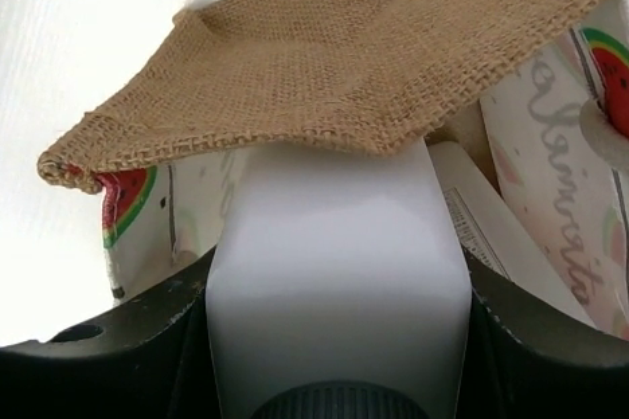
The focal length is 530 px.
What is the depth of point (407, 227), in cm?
9.8
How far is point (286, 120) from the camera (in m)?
0.12
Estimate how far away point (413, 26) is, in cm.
15.9
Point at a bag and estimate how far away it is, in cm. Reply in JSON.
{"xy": [374, 50], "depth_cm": 16.2}
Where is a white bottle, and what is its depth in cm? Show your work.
Location: (338, 275)
Endpoints: (206, 305), (469, 307)
Size in pixels = √((469 − 206)² + (307 − 305)²) = 263 px
True size ≈ 4.4 cm
Depth = focal length × true size / size in pixels = 530 × 4.4 / 263 = 8.9 cm
